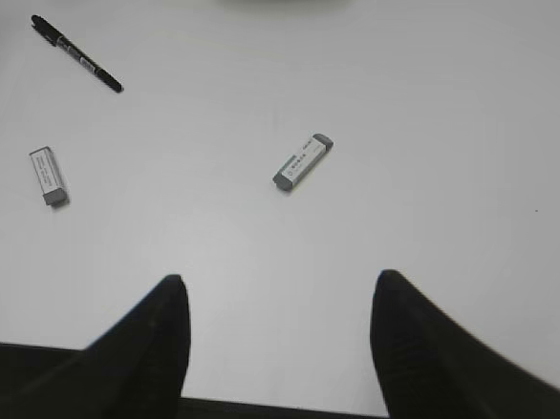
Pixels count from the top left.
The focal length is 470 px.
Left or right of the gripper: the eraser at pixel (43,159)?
Looks like left.
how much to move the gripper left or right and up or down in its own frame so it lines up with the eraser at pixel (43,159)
Move 194 mm to the left and 50 mm down.
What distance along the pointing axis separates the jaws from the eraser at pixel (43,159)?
281 mm ahead.
